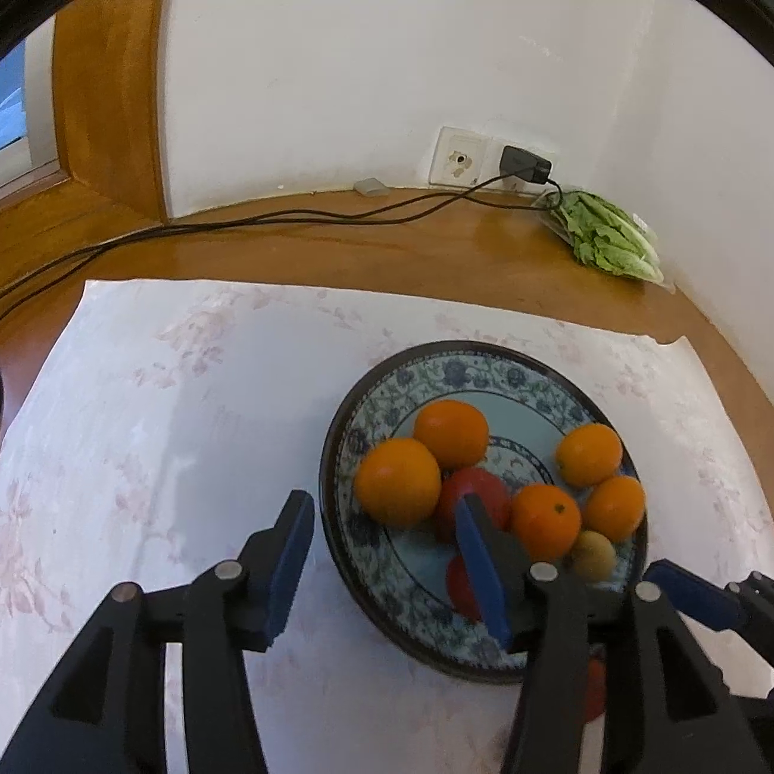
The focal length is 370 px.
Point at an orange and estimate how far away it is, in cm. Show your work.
Location: (396, 480)
Edge pixels: (380, 522), (418, 441)
Size in the image = √((418 - 380)² + (522 - 441)²) = 89 px
True size ≈ 3.4 cm
Depth = focal length · true size / size in the image = 370 · 3.4 / 89 = 14.1 cm
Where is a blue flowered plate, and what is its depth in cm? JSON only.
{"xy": [457, 364], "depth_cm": 20.2}
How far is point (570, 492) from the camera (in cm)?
17.6
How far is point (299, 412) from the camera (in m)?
0.181
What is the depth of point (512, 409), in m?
0.201
